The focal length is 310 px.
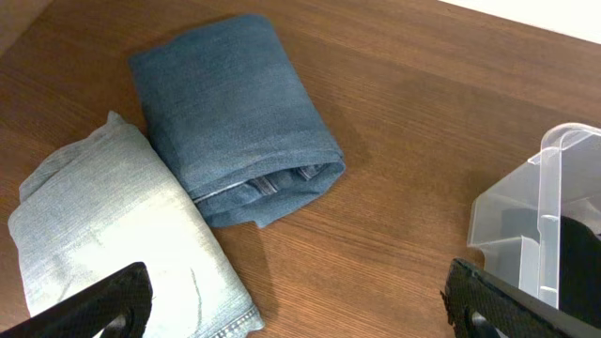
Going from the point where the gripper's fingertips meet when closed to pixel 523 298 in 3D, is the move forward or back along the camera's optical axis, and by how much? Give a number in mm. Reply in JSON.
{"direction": "back", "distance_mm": 27}

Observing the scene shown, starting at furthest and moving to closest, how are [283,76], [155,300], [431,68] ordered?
[431,68], [283,76], [155,300]

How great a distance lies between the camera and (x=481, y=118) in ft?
1.331

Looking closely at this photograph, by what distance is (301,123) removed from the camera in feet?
1.082

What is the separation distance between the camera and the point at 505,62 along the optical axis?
0.442 m

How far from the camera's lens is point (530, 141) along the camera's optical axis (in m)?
0.395

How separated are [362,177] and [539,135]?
249 mm

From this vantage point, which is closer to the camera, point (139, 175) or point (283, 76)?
point (139, 175)

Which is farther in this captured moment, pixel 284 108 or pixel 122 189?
pixel 284 108

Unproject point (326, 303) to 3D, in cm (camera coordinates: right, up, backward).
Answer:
(2.6, -13.9, -31.6)

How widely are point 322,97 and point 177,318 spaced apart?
0.999ft

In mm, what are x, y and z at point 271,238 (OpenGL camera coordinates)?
(-33, -76, -340)

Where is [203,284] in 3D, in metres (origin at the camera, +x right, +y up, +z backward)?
(-0.091, -0.107, -0.282)

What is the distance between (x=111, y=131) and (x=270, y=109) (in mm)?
167

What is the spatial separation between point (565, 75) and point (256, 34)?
1.453 feet

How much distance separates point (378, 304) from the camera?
0.318m

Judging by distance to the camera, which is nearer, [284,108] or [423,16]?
[284,108]

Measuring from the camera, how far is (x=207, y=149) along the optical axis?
12.39 inches

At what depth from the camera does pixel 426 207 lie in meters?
0.358

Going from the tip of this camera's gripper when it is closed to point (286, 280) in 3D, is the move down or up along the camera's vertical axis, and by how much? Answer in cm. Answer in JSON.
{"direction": "down", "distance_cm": 8.4}

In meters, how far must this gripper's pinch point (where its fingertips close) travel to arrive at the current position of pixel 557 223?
0.216

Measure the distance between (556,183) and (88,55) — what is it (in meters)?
0.555

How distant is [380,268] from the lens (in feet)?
1.087

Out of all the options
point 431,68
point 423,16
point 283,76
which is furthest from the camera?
point 423,16

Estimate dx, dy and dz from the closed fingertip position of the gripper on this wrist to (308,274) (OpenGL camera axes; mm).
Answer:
(8, -78, -231)

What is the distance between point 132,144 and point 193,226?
0.107 metres

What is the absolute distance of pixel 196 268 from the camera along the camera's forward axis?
0.284 meters
